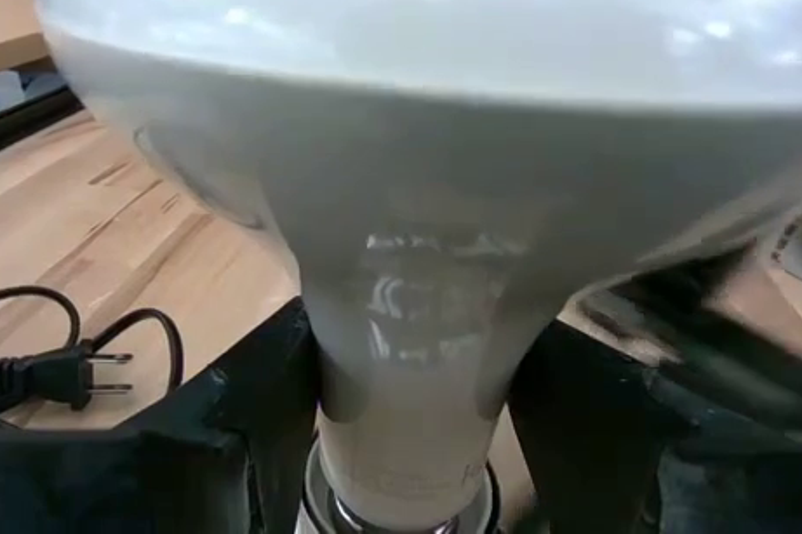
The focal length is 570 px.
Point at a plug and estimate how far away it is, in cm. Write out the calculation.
Location: (51, 376)
Edge pixels: (53, 350), (64, 403)
Apparent size = √((64 - 53)² + (403 - 350)²) = 54 px
Actual size ≈ 2.2 cm
Depth = focal length · actual size / apparent size = 570 · 2.2 / 54 = 23.2 cm
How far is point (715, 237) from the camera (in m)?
0.06
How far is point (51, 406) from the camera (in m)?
0.24
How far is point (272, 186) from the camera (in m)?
0.06
